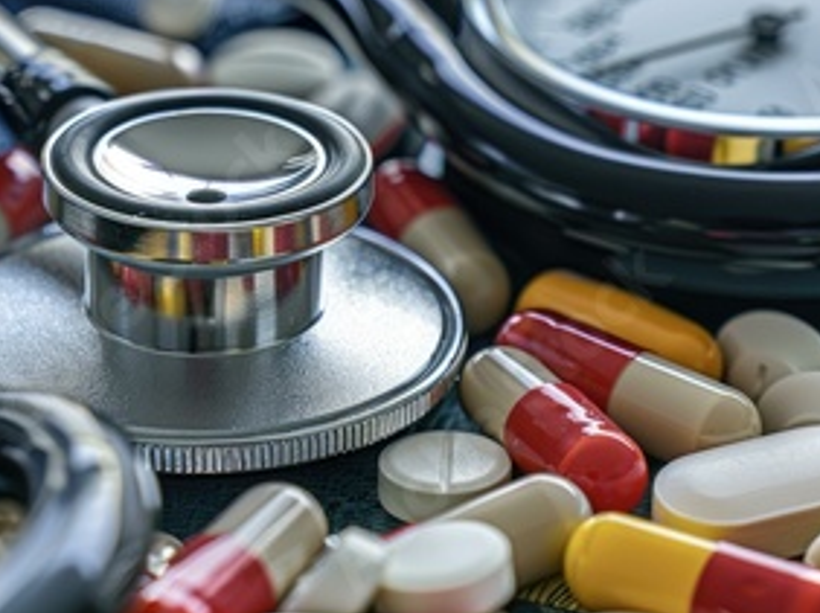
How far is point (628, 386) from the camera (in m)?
0.27
